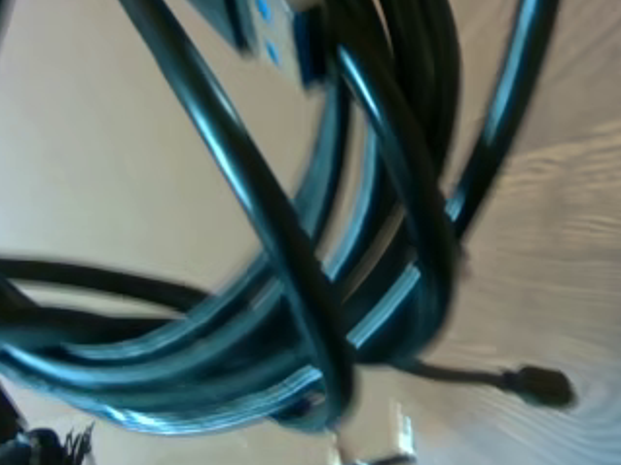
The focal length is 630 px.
**Question:** Between the surface at (121, 150) and the surface at (466, 32), what's closest to the camera?
(1) the surface at (121, 150)
(2) the surface at (466, 32)
**Answer:** (2)

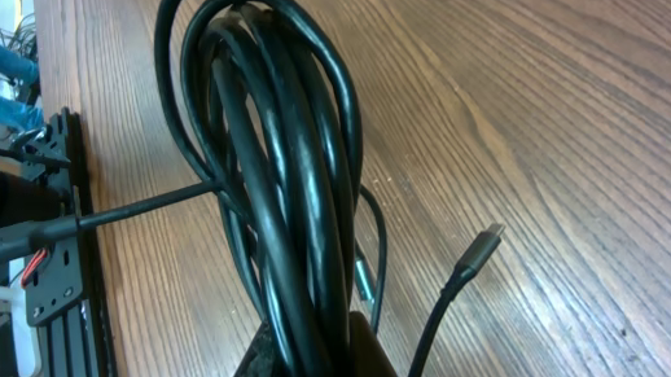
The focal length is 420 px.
**Question:** Between the surface at (411, 123) and the surface at (639, 355), what's closest to the camera?
(1) the surface at (639, 355)
(2) the surface at (411, 123)
**Answer:** (1)

